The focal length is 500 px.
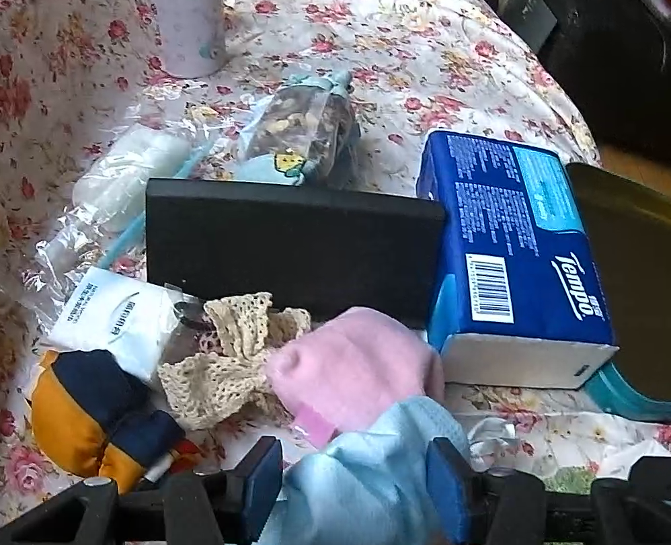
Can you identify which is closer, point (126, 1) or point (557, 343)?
point (557, 343)

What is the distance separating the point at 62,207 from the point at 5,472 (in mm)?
192

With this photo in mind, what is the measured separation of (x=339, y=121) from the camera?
1.025 ft

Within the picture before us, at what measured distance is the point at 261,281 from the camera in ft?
0.894

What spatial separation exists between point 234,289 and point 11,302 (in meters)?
0.152

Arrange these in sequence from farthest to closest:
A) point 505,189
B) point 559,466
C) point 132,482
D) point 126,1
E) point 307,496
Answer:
point 126,1 > point 505,189 > point 559,466 > point 132,482 > point 307,496

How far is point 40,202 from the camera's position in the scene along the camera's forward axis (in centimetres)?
32.1

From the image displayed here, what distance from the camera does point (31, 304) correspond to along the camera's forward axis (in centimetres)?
26.7

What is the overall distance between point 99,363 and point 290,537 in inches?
5.56

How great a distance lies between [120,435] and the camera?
0.642 ft

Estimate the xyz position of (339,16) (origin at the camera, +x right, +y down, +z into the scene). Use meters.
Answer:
(0.001, -0.299, 0.530)

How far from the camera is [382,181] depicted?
363mm

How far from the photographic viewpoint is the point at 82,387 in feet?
0.670

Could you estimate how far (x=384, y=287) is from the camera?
27.3 cm

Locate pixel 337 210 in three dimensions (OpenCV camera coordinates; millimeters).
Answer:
(1, -33, 260)

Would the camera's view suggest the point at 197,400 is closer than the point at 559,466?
Yes

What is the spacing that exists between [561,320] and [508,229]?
0.059 metres

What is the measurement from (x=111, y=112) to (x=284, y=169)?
0.714 feet

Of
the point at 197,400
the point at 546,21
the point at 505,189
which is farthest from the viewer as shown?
the point at 546,21

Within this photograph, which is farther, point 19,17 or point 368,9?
point 368,9

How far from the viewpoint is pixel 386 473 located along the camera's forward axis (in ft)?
0.458

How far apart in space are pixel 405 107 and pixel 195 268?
0.818 ft

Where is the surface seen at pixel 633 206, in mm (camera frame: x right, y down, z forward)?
(256, -64, 381)
